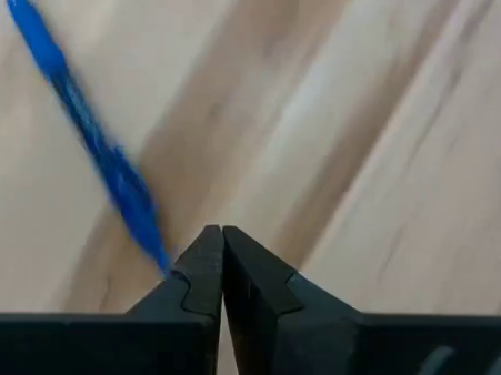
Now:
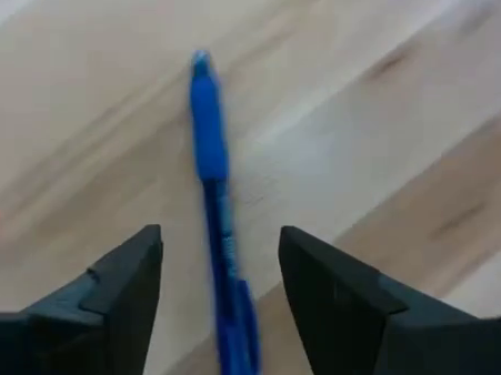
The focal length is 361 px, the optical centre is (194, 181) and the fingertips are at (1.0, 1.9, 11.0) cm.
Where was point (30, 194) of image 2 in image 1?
out of view
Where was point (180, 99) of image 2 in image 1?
[9, 25]
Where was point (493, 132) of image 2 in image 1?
out of view
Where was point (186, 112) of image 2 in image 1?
[16, 36]
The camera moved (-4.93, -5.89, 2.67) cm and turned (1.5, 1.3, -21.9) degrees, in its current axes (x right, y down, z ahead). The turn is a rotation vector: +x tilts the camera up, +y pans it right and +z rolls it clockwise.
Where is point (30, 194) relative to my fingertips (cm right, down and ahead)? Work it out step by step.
Match in image 1: out of view, so can't triangulate
Depth by eye ≈ 12.6 cm
Right of the camera = (x - centre x) * depth / focal length = (30 - 194) * 12.6 / 361 = -5.7 cm
Down from the camera = (y - centre y) * depth / focal length = (194 - 181) * 12.6 / 361 = 0.5 cm
From the fingertips = (right, down, depth) - fingertips = (-5.7, 0.5, 12.6) - (1.0, 1.9, 11.0) = (-6.7, -1.4, 1.6) cm
Between the fingers? no
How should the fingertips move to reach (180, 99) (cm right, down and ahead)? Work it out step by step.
Match in image 1: (9, 25)
Lens distortion: small
Corrected for the turn = (9, 25) rotated by (-1.5, -1.3, 21.9) degrees = (71, -24)
Shift in y = -24 - 99 = -123 px
Pixels from centre = -24 - 181 = -205 px
Depth = (focal length * move down - pixels from centre * move ahead) / shift = (361 * (-5.89) - (-205) * 2.67) / (-123) = (-2126.29 - (-547.35)) / (-123) = -1578.94 / (-123) = 12.8 cm
Right of the camera = (x - centre x) * depth / focal length = (180 - 194) * 12.8 / 361 = -0.5 cm
Down from the camera = (y - centre y) * depth / focal length = (99 - 181) * 12.8 / 361 = -2.9 cm
From the fingertips = (right, down, depth) - fingertips = (-0.5, -2.9, 12.8) - (1.0, 1.9, 11.0) = (-1.5, -4.8, 1.8) cm
Between the fingers? no
